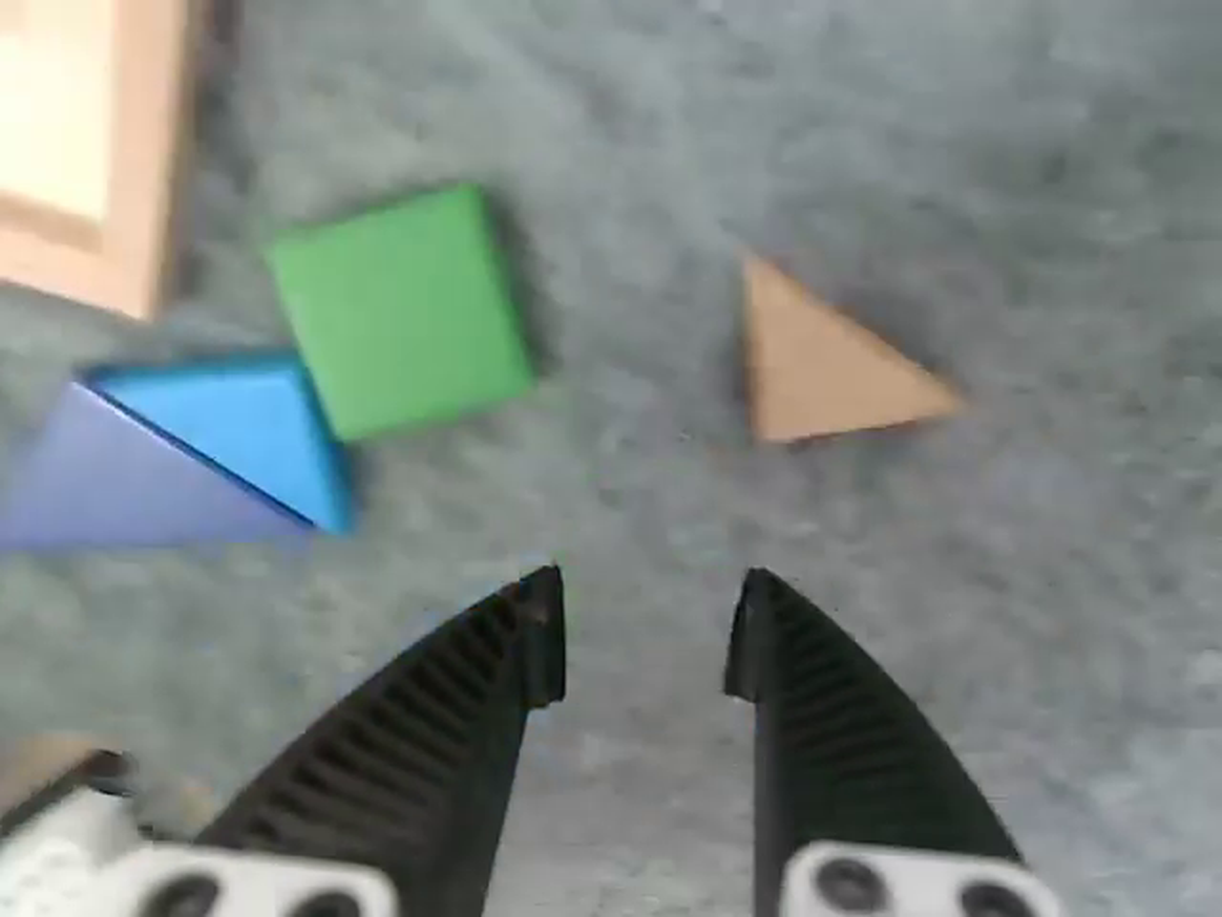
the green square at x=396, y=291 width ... 3.6 centimeters
